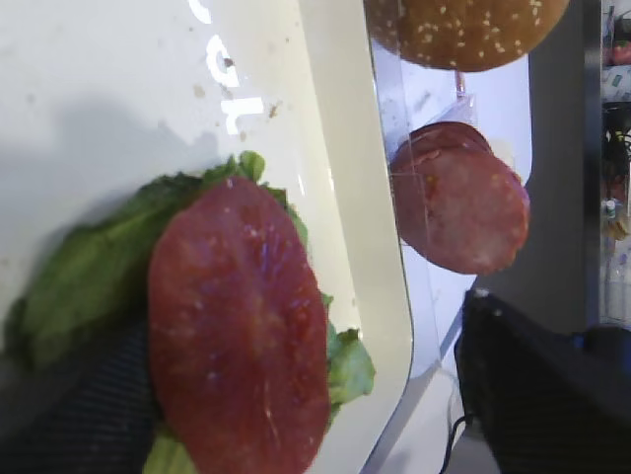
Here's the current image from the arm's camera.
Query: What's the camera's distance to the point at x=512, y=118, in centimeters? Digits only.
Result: 51.8
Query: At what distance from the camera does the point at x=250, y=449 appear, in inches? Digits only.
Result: 4.0
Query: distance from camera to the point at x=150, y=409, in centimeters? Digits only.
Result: 9.2
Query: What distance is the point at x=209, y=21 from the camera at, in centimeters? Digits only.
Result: 15.2
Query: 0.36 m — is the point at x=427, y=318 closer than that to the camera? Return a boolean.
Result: true
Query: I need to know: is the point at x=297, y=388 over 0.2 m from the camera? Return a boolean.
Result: false
